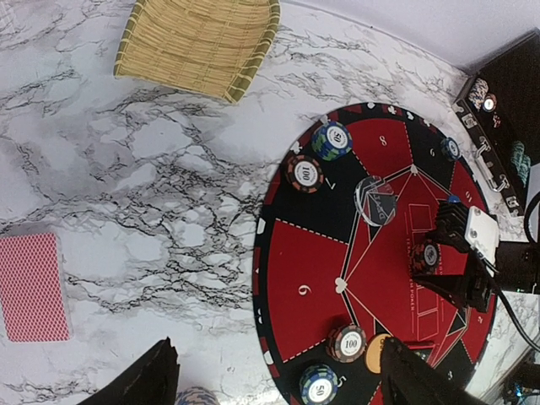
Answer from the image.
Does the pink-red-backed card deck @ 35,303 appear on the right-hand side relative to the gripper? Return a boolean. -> False
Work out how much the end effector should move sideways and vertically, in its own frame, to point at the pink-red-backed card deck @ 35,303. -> Left by 198 mm, down by 53 mm
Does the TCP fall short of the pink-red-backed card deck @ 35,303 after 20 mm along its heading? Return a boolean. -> True
